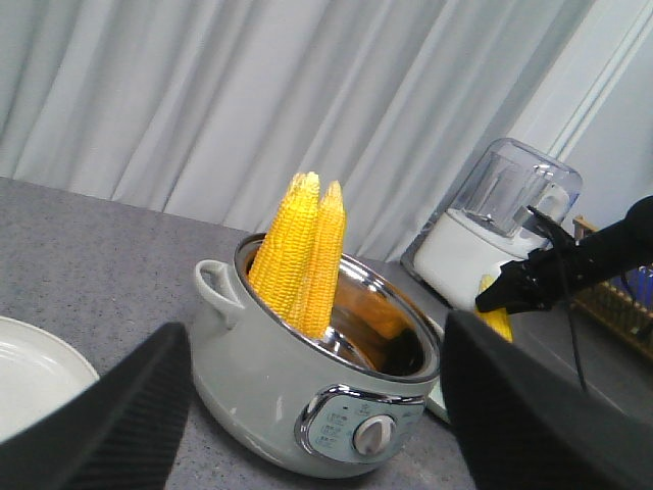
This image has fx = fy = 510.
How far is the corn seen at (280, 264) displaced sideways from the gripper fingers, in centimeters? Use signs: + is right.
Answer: -2.6
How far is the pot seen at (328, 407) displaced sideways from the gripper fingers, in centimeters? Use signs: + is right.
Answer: 1.5
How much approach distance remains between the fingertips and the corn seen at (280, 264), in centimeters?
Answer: 32.1
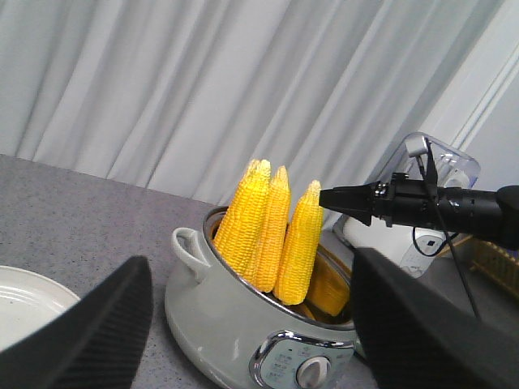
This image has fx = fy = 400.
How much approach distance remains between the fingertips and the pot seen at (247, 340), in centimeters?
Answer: 22.2
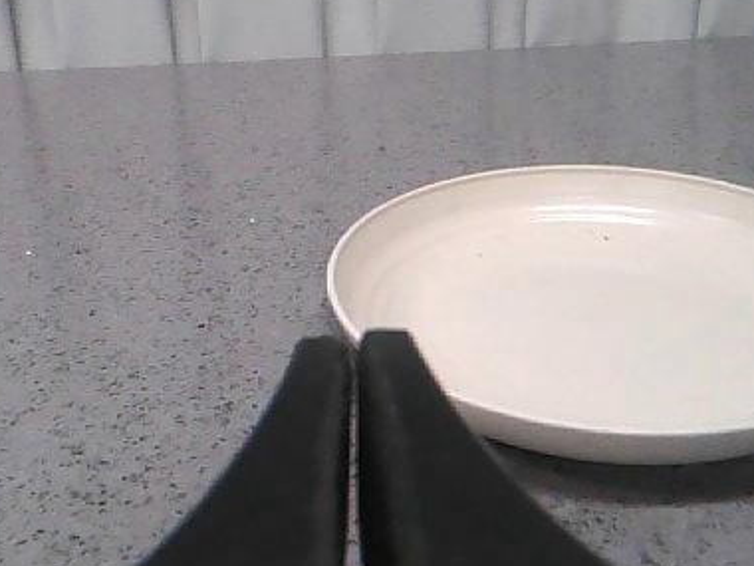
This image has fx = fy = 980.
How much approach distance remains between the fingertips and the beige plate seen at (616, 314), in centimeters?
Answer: 21.5
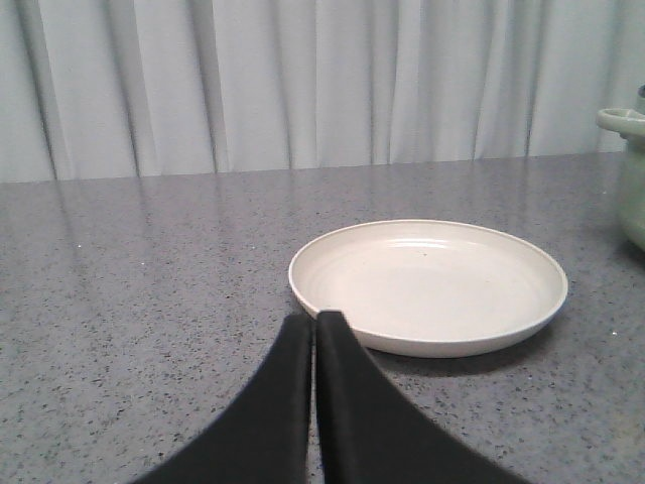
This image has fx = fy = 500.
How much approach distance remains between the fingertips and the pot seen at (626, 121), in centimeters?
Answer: 25.6
